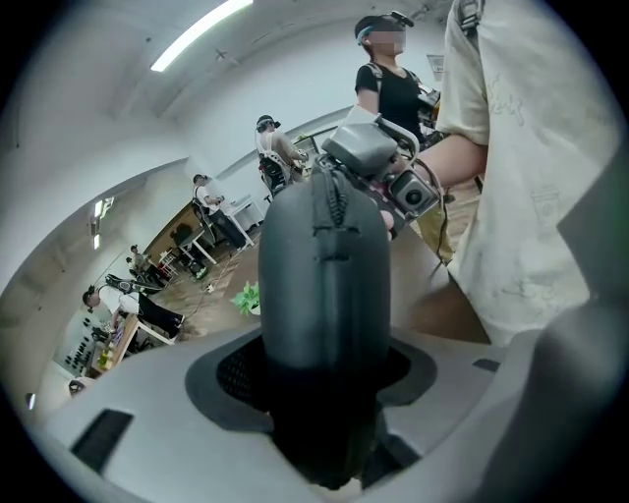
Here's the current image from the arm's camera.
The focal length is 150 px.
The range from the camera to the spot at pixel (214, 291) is 215.8 cm.
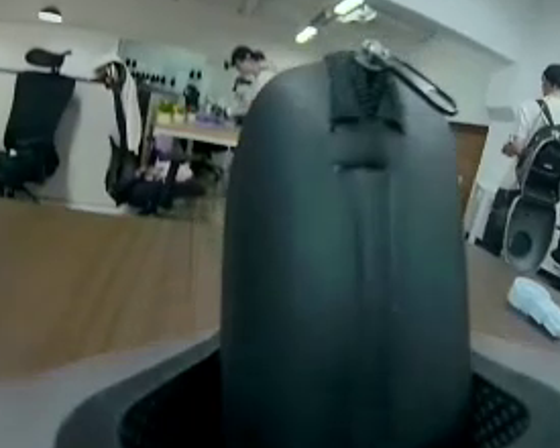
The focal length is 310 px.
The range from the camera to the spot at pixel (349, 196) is 7.2 cm.
